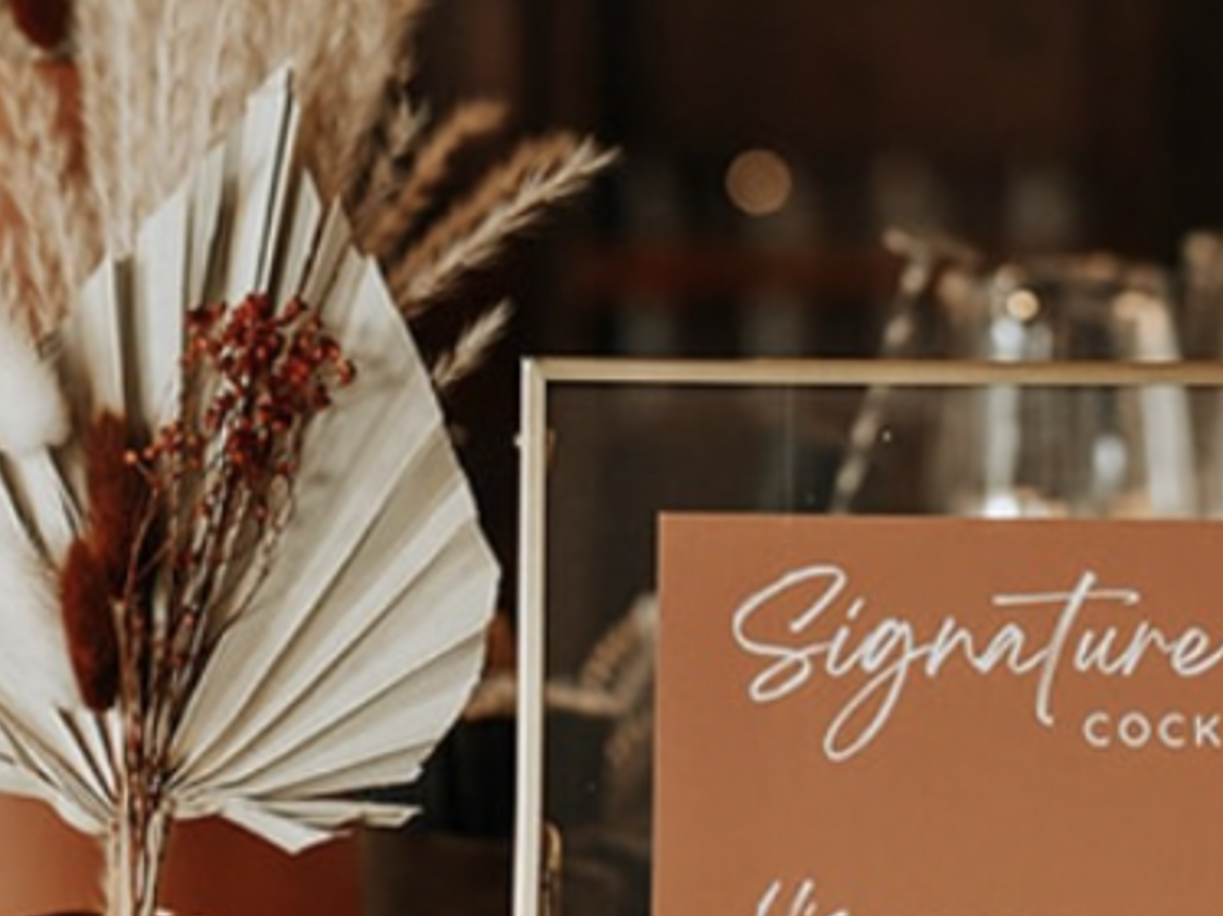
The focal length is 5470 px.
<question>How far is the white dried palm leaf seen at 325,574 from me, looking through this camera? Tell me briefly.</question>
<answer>41.0 inches or so.</answer>
